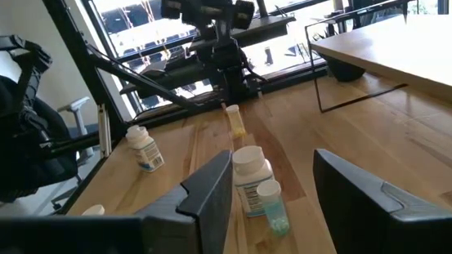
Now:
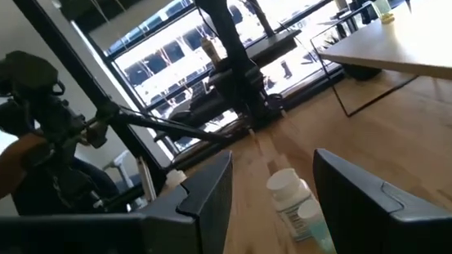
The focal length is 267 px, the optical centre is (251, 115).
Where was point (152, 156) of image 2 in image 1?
[116, 107]
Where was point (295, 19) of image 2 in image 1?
[291, 7]
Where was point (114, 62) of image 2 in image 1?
[91, 1]
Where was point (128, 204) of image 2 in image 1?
[78, 151]
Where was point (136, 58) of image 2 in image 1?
[117, 4]
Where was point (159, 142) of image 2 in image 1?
[124, 96]
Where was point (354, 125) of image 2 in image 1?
[326, 121]
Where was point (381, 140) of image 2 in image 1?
[348, 140]
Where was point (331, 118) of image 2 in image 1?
[305, 109]
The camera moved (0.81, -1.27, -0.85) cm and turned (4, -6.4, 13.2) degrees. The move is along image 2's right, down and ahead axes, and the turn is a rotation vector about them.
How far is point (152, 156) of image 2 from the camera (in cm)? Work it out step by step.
Same point in image 1: (116, 107)
Lens distortion: small
With the camera's turn undone = (116, 107) rotated by (-4, 6.4, -13.2) degrees = (155, 152)
Shift in y = 152 - 156 = -4 px, too small to triangulate
Estimated depth ≈ 76.6 cm
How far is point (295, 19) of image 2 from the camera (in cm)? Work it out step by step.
Same point in image 1: (291, 7)
Lens distortion: small
With the camera's turn undone = (291, 7) rotated by (-4, 6.4, -13.2) degrees = (297, 17)
Shift in x = 297 - 295 = 2 px, too small to triangulate
Estimated depth ≈ 338.1 cm
